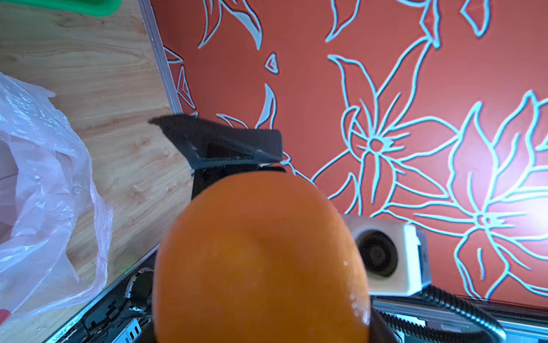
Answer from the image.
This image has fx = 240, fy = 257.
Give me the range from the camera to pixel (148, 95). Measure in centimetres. about 52.7 cm
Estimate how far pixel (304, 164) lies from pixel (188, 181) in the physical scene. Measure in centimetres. about 30.1 cm
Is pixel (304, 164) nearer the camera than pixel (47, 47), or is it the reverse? pixel (47, 47)
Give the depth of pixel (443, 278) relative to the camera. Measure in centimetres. about 59.3 cm
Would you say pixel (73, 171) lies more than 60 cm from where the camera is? no
